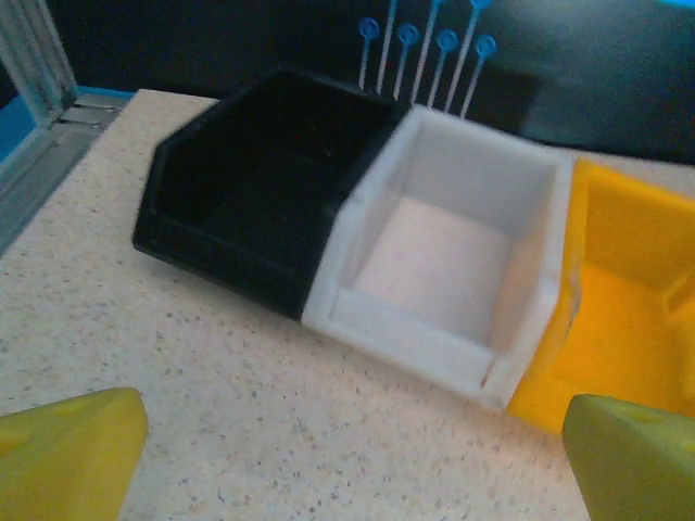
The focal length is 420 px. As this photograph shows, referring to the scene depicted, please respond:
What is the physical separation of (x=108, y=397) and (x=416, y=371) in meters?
0.17

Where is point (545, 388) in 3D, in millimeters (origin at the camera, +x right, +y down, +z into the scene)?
(100, 65, 213)

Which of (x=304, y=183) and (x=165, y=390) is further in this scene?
(x=304, y=183)

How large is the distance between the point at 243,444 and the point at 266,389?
32mm

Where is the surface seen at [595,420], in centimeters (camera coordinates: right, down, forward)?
(4.8, 3.1, 8.2)

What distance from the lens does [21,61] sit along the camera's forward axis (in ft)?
1.33

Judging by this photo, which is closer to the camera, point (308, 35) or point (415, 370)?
point (415, 370)

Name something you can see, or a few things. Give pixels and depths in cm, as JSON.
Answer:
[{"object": "black bin", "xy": [261, 186], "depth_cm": 35.4}, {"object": "white bin", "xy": [434, 250], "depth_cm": 32.5}, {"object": "yellow-orange bin", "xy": [624, 315], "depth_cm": 30.3}]

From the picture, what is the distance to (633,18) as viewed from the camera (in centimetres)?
36.8

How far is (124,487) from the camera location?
0.09 meters

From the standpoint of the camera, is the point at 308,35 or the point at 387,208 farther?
the point at 308,35

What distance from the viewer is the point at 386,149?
0.28m

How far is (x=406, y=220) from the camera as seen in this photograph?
347 millimetres

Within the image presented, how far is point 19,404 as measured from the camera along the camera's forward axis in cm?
22.4

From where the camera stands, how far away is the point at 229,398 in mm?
238

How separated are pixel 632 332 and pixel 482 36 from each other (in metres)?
0.28

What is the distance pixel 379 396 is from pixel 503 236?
0.569 feet

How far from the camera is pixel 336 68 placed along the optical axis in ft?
1.38
